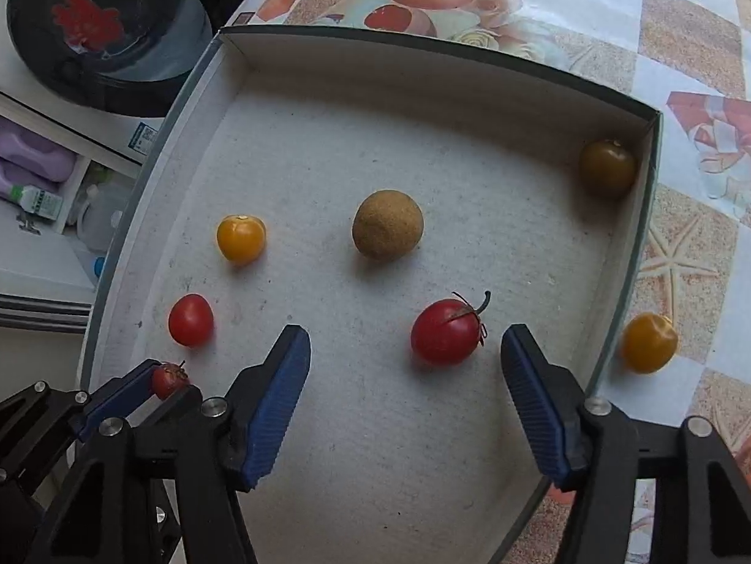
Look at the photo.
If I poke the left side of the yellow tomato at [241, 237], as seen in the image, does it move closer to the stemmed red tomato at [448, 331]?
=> Yes.
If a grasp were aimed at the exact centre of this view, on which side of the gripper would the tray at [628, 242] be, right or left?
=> Right.
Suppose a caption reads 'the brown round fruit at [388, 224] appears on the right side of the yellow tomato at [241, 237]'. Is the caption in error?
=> No.
